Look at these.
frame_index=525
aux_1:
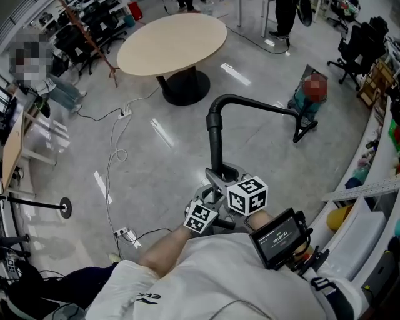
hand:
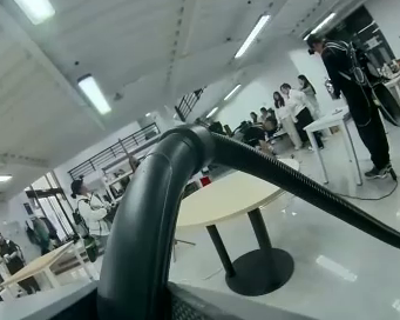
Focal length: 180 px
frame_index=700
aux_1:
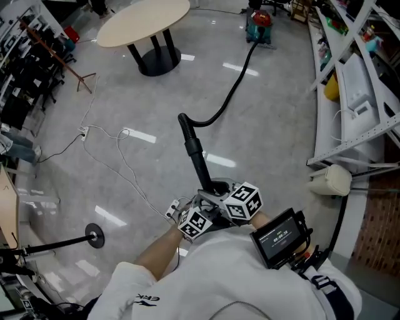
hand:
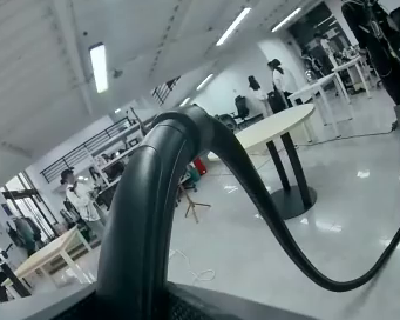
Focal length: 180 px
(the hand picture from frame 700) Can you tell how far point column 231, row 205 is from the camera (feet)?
7.6
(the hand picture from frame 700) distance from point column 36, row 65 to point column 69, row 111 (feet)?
5.2
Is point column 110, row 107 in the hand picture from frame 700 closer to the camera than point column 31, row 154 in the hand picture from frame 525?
No
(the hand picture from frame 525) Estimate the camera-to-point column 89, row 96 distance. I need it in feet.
7.1
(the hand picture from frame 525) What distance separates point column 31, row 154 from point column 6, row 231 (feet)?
7.1
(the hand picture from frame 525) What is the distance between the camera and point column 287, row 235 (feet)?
5.5
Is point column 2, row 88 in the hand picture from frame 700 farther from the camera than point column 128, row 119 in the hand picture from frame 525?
No
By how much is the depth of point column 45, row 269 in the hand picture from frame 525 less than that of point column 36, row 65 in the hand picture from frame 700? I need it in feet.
0.8
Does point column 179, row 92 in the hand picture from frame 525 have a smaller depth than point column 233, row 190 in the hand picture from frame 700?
No
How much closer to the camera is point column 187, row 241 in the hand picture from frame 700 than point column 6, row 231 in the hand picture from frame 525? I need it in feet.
1.4
